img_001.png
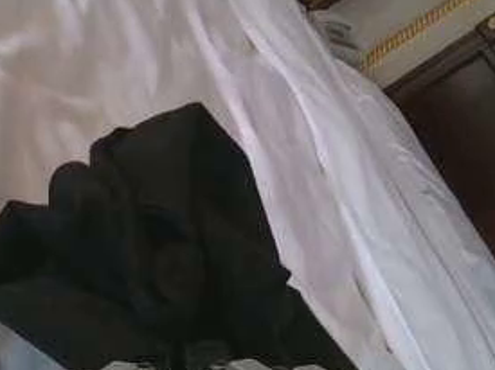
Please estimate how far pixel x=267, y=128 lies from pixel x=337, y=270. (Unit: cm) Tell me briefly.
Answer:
Roughly 20 cm.
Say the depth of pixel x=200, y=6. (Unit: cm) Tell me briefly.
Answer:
I'd estimate 103 cm.
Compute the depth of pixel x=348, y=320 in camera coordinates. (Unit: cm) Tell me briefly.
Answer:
It's about 73 cm away.
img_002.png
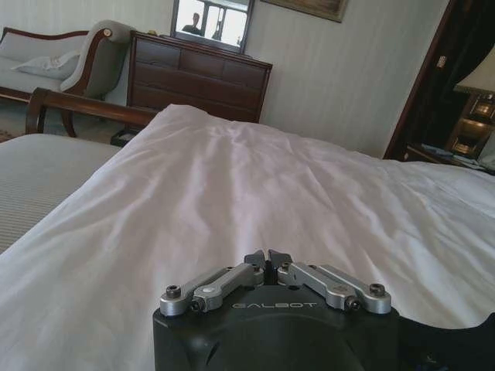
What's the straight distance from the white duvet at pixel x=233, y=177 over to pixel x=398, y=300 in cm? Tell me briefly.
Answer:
About 40 cm.
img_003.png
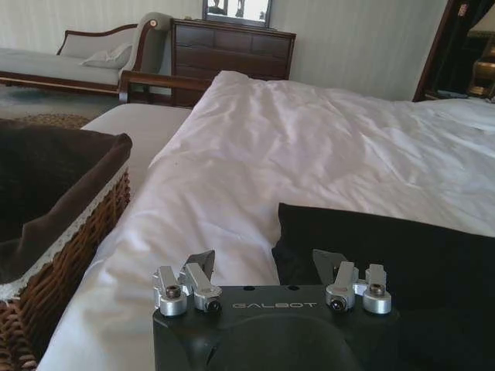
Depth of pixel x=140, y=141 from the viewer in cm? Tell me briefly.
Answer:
Estimated at 108 cm.
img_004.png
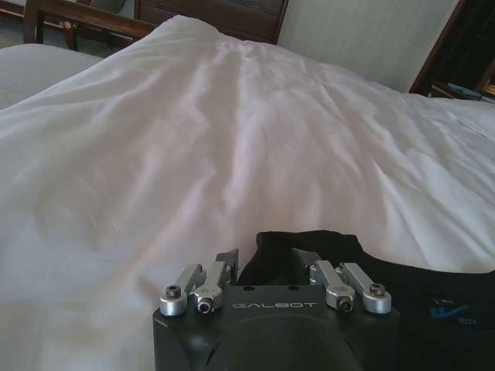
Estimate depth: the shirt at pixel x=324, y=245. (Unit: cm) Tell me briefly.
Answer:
Somewhere near 28 cm.
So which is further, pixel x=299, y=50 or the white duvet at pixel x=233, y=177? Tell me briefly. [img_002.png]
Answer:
Pixel x=299, y=50 sits farther back.
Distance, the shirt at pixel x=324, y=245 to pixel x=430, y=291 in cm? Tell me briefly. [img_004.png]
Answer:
Around 11 cm.
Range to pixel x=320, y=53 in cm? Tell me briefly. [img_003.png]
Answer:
Maybe 332 cm.
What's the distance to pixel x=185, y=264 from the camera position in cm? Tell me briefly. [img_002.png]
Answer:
Maybe 36 cm.
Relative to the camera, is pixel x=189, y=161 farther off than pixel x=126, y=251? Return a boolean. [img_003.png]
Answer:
True
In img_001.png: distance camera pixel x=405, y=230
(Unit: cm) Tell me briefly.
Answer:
100 cm.
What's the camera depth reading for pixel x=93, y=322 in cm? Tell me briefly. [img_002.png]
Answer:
That's 26 cm.
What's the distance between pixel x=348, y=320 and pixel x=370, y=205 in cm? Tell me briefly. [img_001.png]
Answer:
Roughly 29 cm in a straight line.
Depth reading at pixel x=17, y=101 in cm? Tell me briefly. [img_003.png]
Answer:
283 cm or so.
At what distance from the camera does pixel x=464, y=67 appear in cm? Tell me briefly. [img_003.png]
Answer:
Around 319 cm.
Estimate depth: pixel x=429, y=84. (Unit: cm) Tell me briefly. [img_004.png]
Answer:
It's 300 cm away.
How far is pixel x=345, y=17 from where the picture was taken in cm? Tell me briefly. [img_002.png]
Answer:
Maybe 286 cm.
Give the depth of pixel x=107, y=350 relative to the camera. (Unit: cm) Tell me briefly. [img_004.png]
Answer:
Maybe 16 cm.
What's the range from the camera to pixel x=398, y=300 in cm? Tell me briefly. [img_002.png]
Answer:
The camera is 40 cm from pixel x=398, y=300.
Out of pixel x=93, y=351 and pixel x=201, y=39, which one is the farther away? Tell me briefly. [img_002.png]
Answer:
My answer is pixel x=201, y=39.
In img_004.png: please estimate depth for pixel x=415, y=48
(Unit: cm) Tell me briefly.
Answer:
295 cm from the camera.
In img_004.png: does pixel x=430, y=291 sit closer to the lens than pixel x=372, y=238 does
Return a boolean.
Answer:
True
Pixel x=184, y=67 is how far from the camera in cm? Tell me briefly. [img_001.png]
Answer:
I'd estimate 71 cm.
